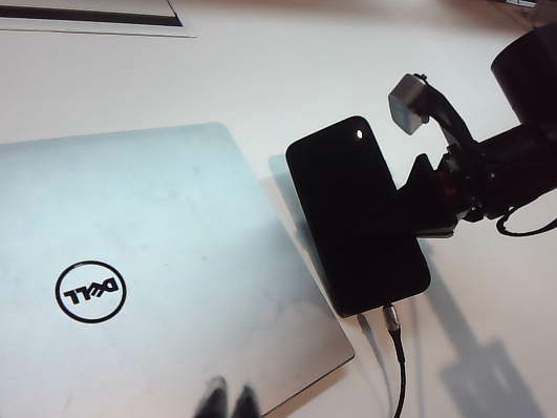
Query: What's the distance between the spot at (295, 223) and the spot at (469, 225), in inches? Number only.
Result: 10
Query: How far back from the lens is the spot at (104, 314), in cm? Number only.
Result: 28
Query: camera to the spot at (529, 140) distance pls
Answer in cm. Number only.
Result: 34
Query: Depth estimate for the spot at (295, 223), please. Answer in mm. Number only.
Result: 430
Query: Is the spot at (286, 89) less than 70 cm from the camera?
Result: Yes.
